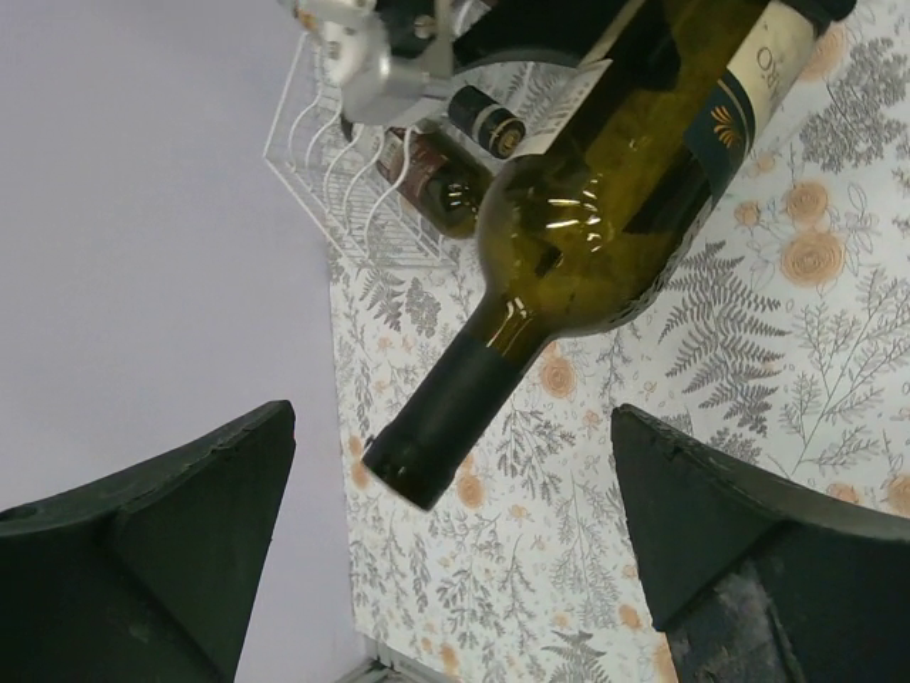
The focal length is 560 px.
(1) In relation to the labelled bottle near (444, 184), is the black label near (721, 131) right or left in the image?
Solution: right
(2) Which is it for the labelled bottle to reach the black label: farther from the camera, or closer to it?
Solution: closer
